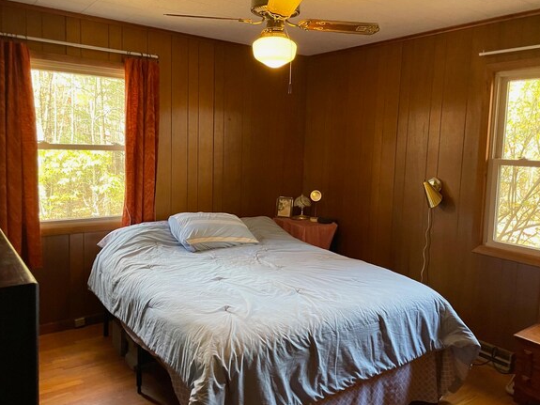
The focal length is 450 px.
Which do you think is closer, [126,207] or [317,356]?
[317,356]

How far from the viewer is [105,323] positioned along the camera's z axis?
3.42 m

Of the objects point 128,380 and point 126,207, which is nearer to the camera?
point 128,380

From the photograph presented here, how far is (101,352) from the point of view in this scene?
3148mm

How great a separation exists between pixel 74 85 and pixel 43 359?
1.96 meters

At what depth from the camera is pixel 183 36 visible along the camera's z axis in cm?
376

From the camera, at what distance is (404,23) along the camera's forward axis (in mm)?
3234

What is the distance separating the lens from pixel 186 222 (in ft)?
11.3

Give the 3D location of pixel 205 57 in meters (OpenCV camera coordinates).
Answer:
(-0.57, -1.26, 3.91)

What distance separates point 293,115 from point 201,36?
1.22m

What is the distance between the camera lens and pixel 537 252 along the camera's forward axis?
9.83ft

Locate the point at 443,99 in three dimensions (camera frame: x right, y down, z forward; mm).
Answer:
(1337, -795, 3422)

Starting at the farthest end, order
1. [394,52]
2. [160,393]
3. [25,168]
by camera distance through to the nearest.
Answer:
[394,52] → [25,168] → [160,393]

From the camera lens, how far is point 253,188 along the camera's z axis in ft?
14.3

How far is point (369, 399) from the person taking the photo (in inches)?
90.9

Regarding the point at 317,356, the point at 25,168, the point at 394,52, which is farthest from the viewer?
the point at 394,52

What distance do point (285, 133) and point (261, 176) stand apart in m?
0.51

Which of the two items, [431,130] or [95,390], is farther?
[431,130]

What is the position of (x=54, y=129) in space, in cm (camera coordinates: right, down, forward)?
(-159, -54, 333)

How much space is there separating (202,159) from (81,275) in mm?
1378

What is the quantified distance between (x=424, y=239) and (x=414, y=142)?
79 centimetres

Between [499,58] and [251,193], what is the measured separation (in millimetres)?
2362

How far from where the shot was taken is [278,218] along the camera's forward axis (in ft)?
14.1
